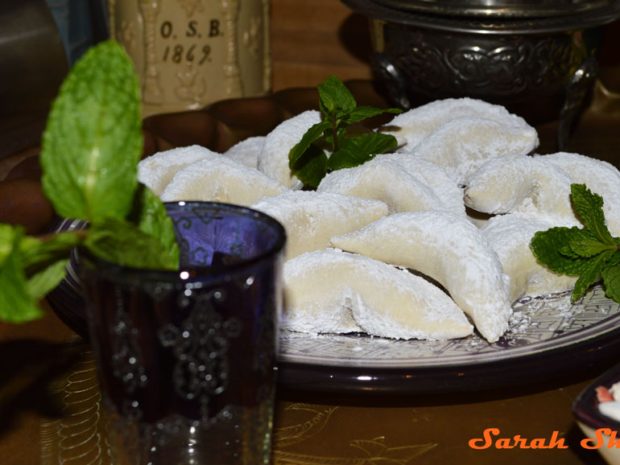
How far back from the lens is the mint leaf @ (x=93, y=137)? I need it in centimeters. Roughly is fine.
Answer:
Close to 36 centimeters.
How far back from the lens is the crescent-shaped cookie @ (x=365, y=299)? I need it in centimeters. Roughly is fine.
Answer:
Close to 49 centimeters.
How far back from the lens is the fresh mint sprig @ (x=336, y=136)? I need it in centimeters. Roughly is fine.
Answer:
Close to 59 centimeters.
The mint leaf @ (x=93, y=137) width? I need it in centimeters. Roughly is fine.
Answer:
About 3 centimeters across.
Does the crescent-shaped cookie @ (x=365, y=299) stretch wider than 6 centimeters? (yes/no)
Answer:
No.
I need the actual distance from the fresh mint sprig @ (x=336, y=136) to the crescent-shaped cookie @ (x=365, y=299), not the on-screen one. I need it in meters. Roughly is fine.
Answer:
About 0.13 meters.
